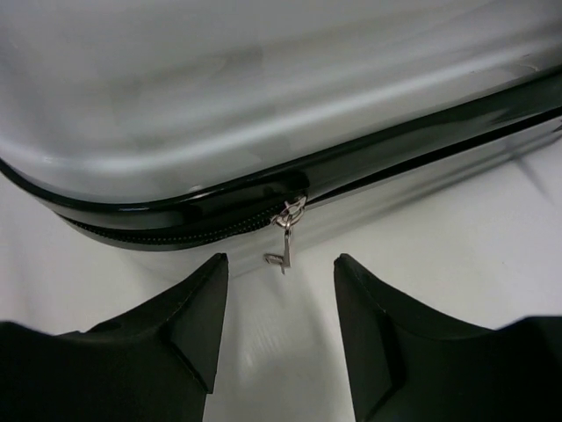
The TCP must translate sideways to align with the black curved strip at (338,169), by 2 centimeters right.
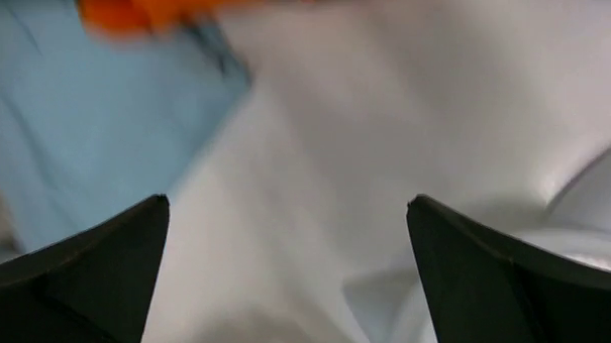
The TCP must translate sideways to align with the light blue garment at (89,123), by 15 centimeters left.
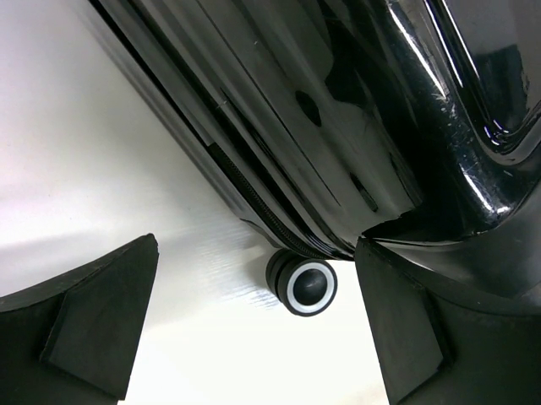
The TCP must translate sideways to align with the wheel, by 3 centimeters right.
